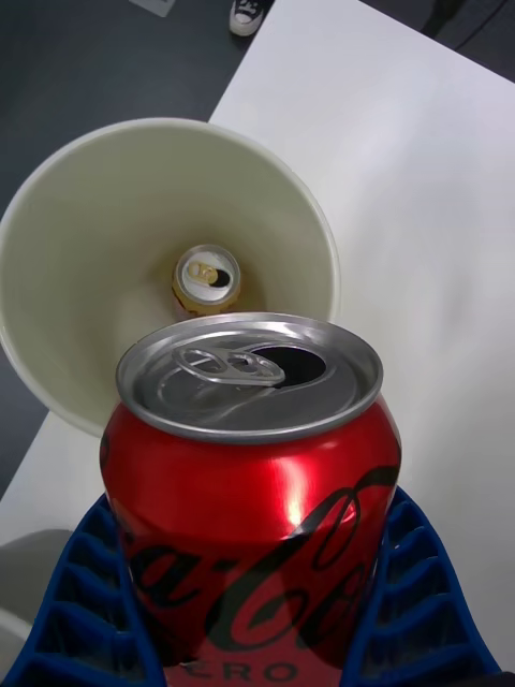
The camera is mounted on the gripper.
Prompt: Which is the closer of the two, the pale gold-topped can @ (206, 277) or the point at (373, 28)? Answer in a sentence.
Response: The pale gold-topped can @ (206, 277) and the point at (373, 28) differ in depth, and the closer of them is the pale gold-topped can @ (206, 277).

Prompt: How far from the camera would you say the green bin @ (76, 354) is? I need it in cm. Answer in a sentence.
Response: The distance between the lens and the green bin @ (76, 354) is 31.9 cm.

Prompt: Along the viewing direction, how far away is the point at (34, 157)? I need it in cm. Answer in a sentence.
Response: The camera is separated from the point at (34, 157) by 128.9 cm.

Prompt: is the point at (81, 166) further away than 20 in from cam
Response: Nope

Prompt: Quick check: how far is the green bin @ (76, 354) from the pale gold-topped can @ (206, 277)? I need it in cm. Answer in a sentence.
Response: The 3D distance between the green bin @ (76, 354) and the pale gold-topped can @ (206, 277) comes to 12.5 cm.

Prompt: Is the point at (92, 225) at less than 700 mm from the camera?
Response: Yep

